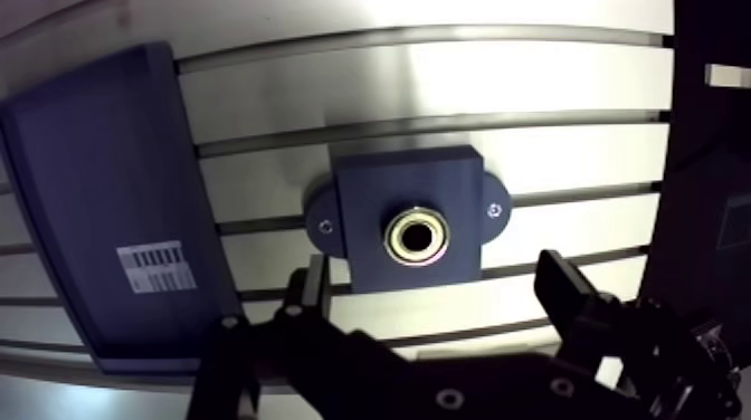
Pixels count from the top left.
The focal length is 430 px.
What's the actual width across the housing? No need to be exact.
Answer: 3 in.
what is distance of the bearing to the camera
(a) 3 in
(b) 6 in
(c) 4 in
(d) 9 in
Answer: d
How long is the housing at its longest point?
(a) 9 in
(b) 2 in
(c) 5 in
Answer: c
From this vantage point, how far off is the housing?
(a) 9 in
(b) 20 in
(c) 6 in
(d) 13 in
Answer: a
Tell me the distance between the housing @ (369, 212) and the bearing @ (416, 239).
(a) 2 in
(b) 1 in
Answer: b
